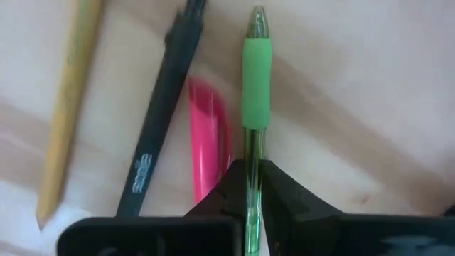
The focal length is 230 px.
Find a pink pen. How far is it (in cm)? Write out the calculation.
Location: (209, 124)
Edges: (191, 140), (230, 137)
Span in pixels = √((230 − 191)² + (140 − 137)²) = 39 px
Physical span ≈ 1.7 cm
Distance from the camera = focal length × physical span ÷ span in pixels = 230 × 1.7 ÷ 39 = 10.0 cm
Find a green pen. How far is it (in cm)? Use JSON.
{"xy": [258, 43], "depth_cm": 8.7}
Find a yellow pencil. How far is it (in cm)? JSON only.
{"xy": [82, 35], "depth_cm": 8.6}
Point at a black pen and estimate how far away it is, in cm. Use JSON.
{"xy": [183, 34], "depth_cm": 8.7}
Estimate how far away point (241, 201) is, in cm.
6.7
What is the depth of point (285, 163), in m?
0.115
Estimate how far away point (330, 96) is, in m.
0.105
